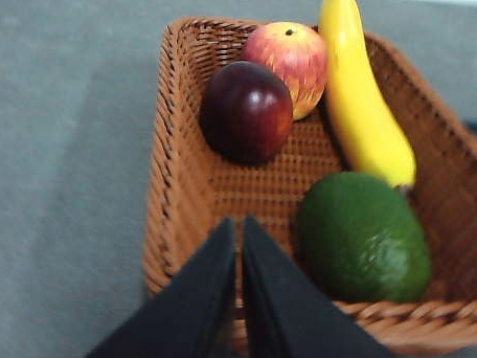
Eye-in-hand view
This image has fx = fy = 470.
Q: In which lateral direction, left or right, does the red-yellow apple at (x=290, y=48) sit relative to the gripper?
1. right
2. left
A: 1.
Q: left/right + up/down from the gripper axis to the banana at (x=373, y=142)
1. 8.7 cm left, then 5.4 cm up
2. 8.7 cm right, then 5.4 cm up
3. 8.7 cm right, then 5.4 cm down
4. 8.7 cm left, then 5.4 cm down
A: 3.
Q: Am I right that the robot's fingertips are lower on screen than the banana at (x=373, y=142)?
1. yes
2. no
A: 1.
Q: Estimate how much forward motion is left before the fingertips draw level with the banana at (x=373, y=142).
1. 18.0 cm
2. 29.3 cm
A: 1.
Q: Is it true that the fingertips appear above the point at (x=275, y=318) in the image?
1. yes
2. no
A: 1.
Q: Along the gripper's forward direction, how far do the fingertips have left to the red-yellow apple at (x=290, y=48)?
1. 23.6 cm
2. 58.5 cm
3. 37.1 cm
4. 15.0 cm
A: 1.
